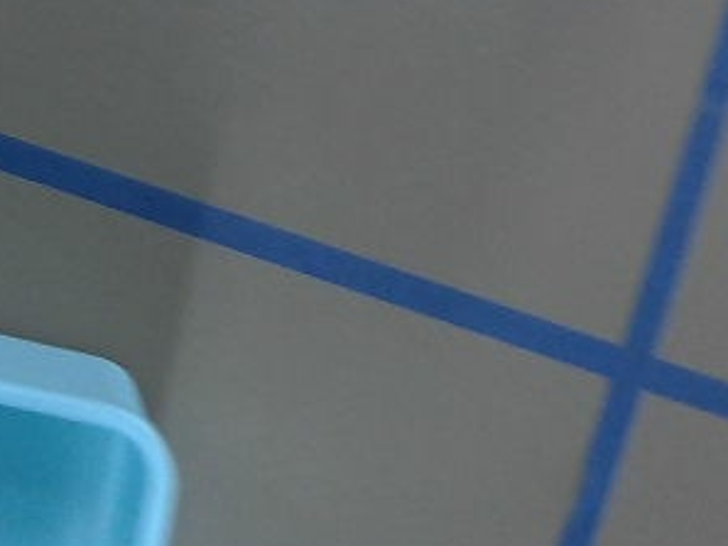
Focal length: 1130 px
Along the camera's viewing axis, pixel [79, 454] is 32.2cm out.
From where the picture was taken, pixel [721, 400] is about 35.9cm away.
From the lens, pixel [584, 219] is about 34.7cm away.
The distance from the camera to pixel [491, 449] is 34.8cm.
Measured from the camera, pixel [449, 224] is 34.0cm away.
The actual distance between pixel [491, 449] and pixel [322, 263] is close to 7.5cm.
